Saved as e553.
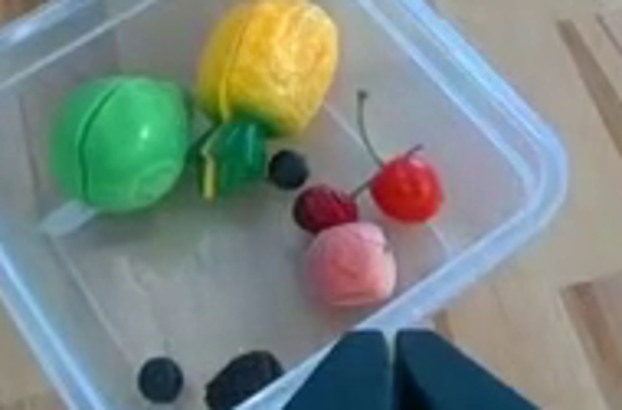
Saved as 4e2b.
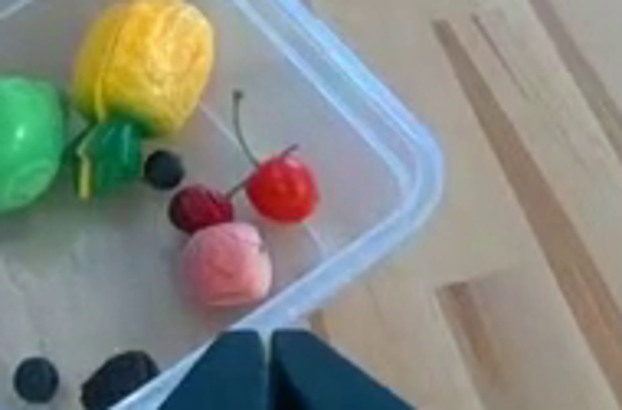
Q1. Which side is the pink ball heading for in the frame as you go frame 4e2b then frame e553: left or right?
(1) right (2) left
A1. 1

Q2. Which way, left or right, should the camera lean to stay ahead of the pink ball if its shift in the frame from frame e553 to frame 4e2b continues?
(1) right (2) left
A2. 2

